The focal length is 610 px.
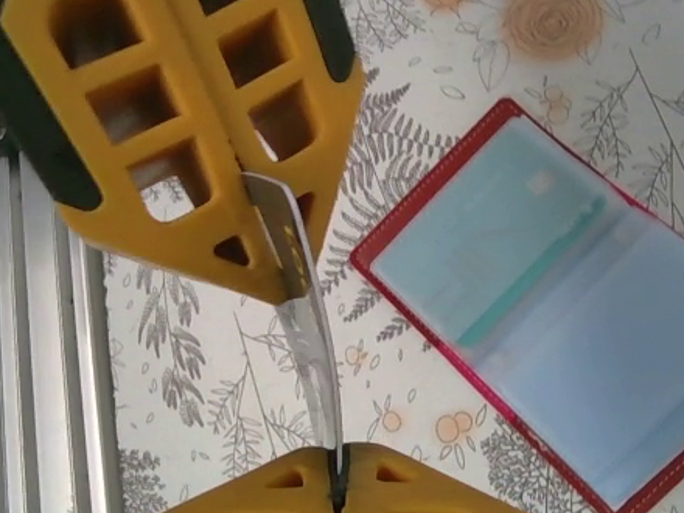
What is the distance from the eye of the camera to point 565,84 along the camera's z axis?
283mm

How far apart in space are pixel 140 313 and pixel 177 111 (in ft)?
0.81

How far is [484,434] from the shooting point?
258 millimetres

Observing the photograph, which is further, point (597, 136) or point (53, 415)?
point (53, 415)

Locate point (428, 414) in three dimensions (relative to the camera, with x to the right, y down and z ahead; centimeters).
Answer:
(3.7, 6.8, 26.6)

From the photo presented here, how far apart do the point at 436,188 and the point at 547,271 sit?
0.200 ft

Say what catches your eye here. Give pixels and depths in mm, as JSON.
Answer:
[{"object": "card holder", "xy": [583, 305], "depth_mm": 252}]

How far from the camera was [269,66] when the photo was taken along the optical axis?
9.9 centimetres

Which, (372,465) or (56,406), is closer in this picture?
(372,465)

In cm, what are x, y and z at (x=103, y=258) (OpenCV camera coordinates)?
(-12.9, 0.1, 32.9)

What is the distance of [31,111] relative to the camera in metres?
0.08

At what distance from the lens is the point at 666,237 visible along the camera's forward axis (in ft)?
0.81

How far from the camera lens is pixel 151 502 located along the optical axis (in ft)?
0.96

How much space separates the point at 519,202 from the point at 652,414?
0.10m

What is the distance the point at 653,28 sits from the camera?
27.7cm

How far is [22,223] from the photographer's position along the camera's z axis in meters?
0.35

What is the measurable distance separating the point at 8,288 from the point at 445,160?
251 millimetres

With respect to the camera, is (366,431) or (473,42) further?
(473,42)
